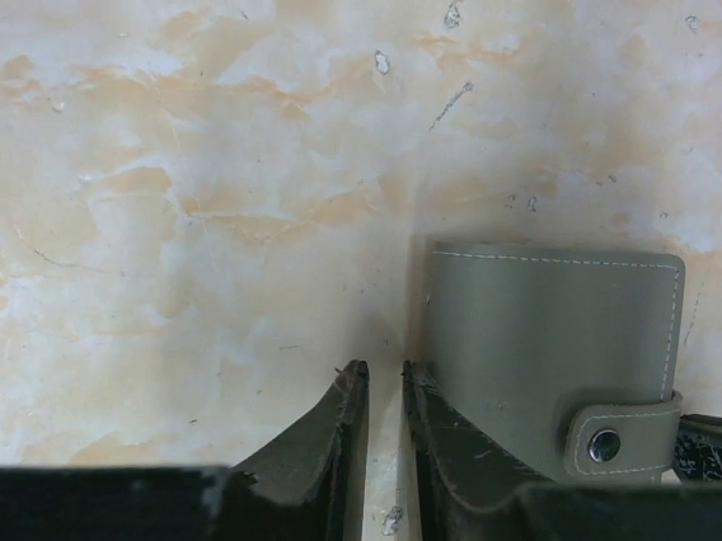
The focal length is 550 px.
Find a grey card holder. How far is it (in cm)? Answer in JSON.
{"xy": [552, 320], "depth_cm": 14.8}
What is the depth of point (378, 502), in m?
0.159
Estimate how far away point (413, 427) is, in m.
0.107
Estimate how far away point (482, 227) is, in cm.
15.8
